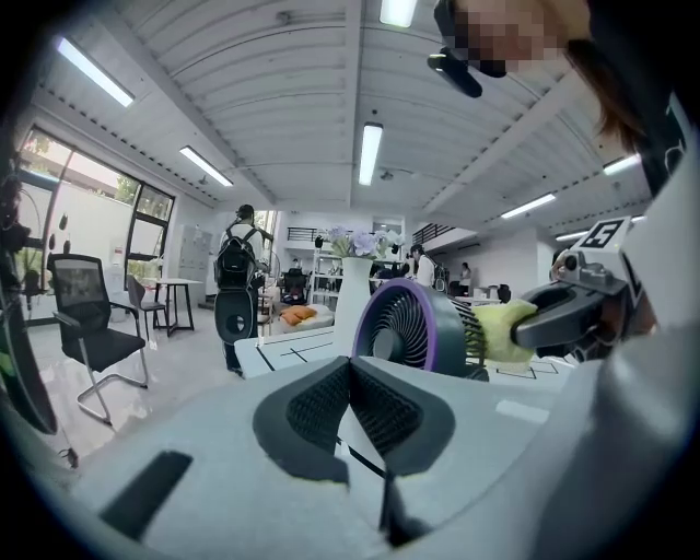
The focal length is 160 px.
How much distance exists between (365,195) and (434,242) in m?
3.40

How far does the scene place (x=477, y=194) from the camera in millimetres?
2665

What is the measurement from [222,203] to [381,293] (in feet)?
17.46

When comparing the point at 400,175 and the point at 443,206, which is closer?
the point at 400,175

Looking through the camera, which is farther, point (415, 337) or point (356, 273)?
point (356, 273)

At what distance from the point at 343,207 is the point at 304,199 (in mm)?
1011

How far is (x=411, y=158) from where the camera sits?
7.058 ft

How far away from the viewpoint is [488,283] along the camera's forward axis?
169.53 inches

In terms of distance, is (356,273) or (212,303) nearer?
(356,273)

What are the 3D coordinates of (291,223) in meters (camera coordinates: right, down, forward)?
(-1.920, -1.696, 5.128)

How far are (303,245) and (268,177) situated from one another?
2434 mm

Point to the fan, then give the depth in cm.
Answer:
[410, 327], 15.9 cm

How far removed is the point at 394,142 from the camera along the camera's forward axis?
1.90m

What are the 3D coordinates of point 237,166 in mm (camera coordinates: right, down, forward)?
(-1931, -1873, 2217)

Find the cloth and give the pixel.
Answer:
(503, 330)

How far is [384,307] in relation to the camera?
0.22 meters

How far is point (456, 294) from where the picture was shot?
11.508ft

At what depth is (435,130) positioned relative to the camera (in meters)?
1.54

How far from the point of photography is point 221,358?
4.940 feet
